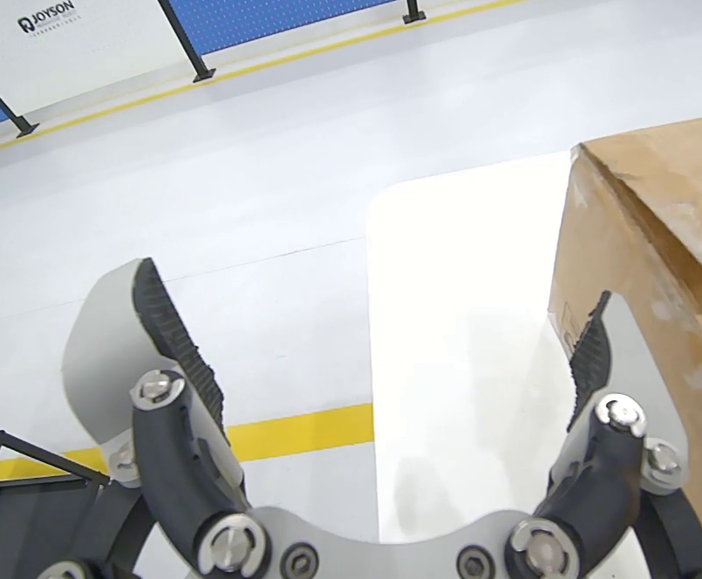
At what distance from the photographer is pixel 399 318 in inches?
14.96

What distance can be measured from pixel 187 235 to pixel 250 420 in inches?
33.15

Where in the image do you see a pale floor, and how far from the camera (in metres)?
(276,171), 1.741 metres

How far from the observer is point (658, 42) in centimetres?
165.7

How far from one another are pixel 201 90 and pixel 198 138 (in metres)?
0.576

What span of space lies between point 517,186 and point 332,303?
0.845m

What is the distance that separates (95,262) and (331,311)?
3.478ft

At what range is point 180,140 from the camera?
83.40 inches

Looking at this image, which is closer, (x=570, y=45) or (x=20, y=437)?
(x=20, y=437)

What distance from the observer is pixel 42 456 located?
0.933 m

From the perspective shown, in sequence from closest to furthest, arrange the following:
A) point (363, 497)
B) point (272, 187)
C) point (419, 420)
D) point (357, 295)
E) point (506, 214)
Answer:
point (419, 420) < point (506, 214) < point (363, 497) < point (357, 295) < point (272, 187)

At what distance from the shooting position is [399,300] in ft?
1.286

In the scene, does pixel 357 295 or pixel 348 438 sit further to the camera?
pixel 357 295

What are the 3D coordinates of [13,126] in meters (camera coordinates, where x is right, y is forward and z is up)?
(-2.296, 2.816, 1.101)

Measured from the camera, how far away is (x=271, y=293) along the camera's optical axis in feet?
4.420

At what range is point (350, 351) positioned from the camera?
1151mm

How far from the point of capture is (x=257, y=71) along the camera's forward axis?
7.953 feet

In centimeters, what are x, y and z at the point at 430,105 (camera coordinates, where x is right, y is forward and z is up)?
(34.5, 176.3, 79.9)
